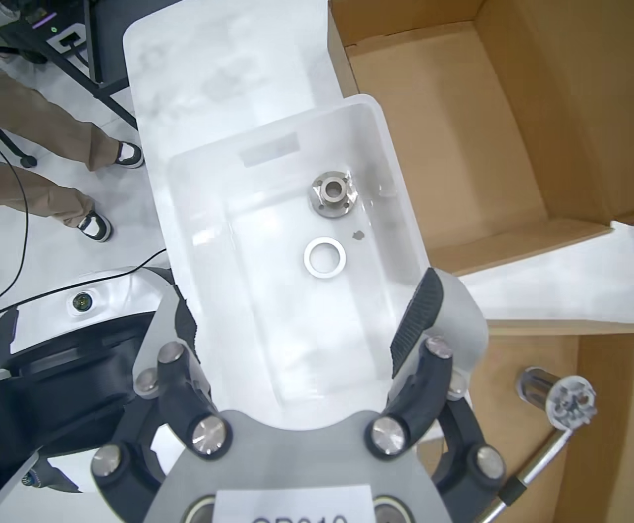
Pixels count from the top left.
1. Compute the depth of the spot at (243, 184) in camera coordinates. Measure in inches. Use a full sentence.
From the lens, the spot at (243, 184) is about 11.3 in away.
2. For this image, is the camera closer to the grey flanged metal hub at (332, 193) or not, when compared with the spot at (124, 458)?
nope
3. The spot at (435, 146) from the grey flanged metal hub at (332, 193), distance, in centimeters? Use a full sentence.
The distance of the spot at (435, 146) from the grey flanged metal hub at (332, 193) is about 13.8 cm.
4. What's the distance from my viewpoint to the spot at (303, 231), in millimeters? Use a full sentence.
The z-distance from the camera to the spot at (303, 231) is 285 mm.
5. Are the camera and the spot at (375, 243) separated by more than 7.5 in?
yep
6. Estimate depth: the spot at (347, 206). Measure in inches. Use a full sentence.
The depth of the spot at (347, 206) is 11.1 in.
